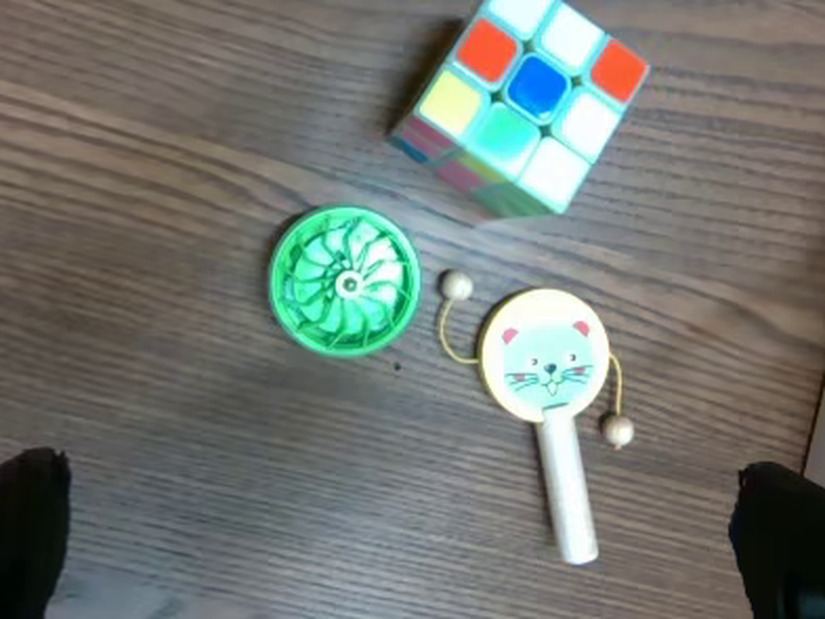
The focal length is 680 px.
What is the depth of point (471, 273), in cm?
26.2
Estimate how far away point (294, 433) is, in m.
0.251
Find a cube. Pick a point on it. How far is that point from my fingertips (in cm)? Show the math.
Where the fingertips would meet: at (400, 485), depth ≈ 9.5 cm
Cube: at (513, 122), depth ≈ 20.5 cm
Ahead = object depth − fingertip depth = 20.5 − 9.5 = 11.0 cm
Right of the fingertips ≈ 3.3 cm
Down from the fingertips ≈ -7.0 cm
Distance = √(ahead² + right² + down²) = √(11.0² + 3.3² + (-7.0)²) = 13.4 cm
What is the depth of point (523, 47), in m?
0.205
